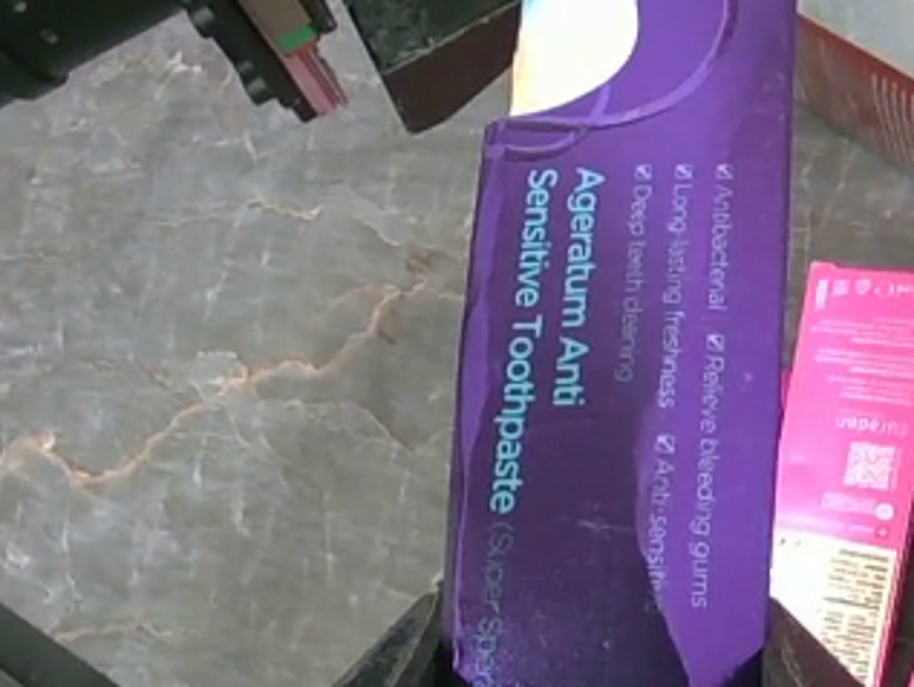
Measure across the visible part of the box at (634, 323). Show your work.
Real span: about 3.8 cm
Endpoints: (462, 316), (782, 330)
Span in pixels = sqrt((782 - 462)^2 + (330 - 316)^2) = 320 px
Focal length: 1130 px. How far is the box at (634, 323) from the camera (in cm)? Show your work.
Depth = focal length * real span / span in pixels = 1130 * 3.8 / 320 = 13.4 cm
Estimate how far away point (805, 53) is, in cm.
31.2
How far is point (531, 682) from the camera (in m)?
0.121
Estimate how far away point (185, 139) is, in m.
0.452
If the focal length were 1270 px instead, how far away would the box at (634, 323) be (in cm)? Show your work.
Depth = focal length * real span / span in pixels = 1270 * 3.8 / 320 = 15.1 cm
